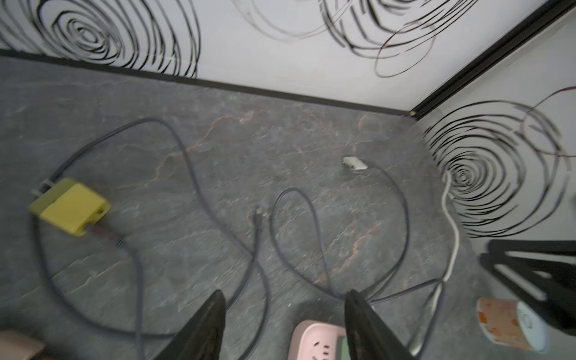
How far apart are the jaw tips and the yellow adapter? Roughly is fine.
Answer:
about 0.25 metres
